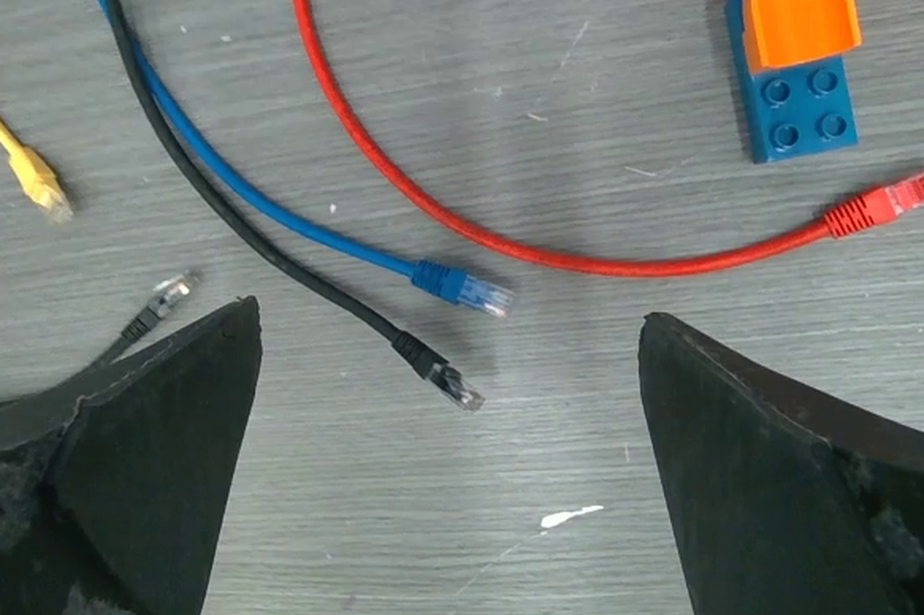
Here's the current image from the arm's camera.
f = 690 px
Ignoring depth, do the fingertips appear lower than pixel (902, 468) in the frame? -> No.
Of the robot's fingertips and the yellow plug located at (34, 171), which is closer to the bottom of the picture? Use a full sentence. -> The robot's fingertips are nearer the bottom of the picture than the yellow plug located at (34, 171).
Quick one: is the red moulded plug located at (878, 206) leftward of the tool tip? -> no
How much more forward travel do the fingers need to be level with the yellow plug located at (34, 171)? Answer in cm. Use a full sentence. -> The yellow plug located at (34, 171) lies ahead of the gripper tips, along the gripper axis, by 14.4 centimetres.
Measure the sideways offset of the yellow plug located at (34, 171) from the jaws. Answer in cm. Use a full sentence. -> To line the gripper up with the yellow plug located at (34, 171), it needs to move 19.3 centimetres to the left.
